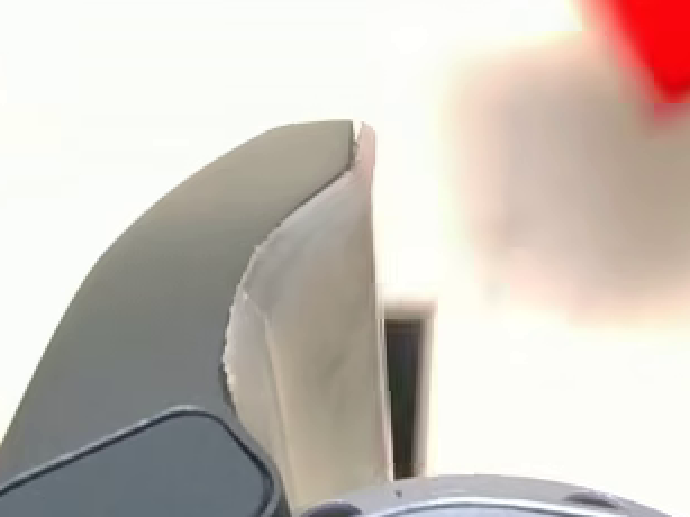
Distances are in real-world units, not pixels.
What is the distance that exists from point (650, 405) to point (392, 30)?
0.155 m

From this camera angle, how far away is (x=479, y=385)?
0.968 feet

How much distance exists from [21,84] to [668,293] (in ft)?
0.648

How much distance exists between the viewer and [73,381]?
0.258ft

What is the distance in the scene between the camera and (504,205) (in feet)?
0.825

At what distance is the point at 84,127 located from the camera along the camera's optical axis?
9.83 inches

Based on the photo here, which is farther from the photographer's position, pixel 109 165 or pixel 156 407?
pixel 109 165

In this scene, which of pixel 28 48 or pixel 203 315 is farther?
pixel 28 48

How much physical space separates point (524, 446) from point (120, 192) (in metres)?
0.162

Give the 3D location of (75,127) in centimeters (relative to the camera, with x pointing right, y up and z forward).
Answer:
(-7.7, 3.8, 25.0)

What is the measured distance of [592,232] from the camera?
0.831ft

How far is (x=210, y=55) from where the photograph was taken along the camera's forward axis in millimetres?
232

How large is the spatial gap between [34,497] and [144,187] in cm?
19.7

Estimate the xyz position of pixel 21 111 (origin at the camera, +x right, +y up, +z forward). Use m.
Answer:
(-0.092, 0.042, 0.249)

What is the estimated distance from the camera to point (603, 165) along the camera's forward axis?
0.785 feet

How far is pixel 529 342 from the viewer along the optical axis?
282 millimetres

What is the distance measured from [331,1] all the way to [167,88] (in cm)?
5.3

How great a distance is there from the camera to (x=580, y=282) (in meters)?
0.265

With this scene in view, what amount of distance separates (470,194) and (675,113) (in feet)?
0.195

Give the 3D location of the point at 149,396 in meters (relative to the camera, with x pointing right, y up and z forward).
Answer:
(-0.017, -0.012, 0.075)
